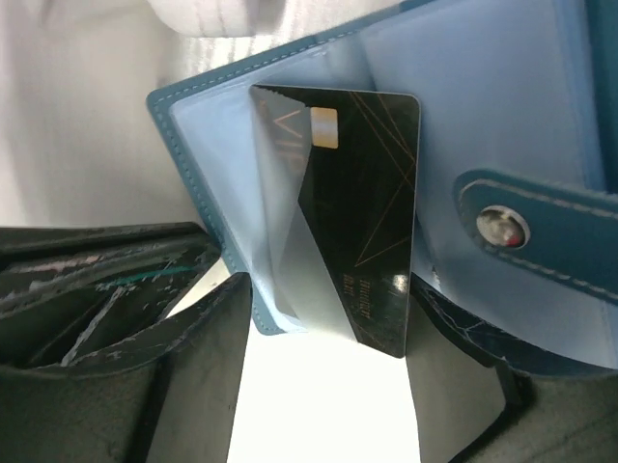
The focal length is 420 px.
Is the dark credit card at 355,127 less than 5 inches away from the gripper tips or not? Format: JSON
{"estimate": true}
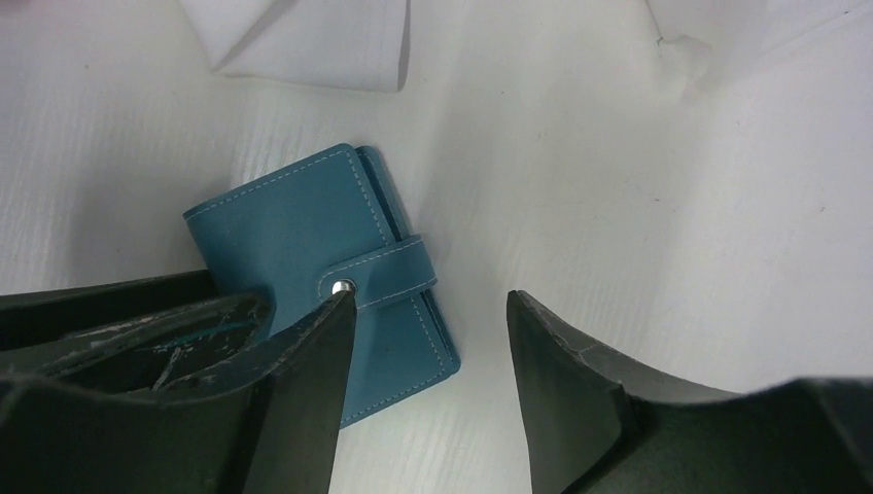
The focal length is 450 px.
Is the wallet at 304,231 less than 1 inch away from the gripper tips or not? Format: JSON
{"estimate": false}
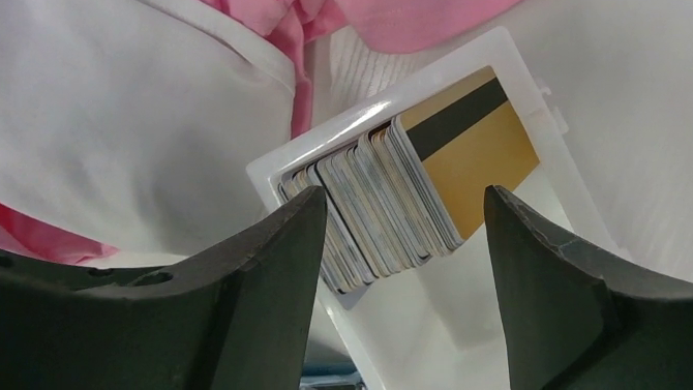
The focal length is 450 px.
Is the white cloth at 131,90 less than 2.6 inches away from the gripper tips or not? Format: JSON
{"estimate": false}
